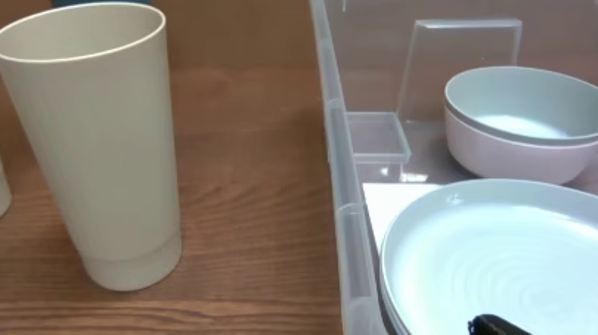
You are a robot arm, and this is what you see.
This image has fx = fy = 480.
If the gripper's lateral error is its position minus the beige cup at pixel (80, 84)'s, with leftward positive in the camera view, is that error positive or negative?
negative
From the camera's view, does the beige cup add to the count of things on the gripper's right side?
no
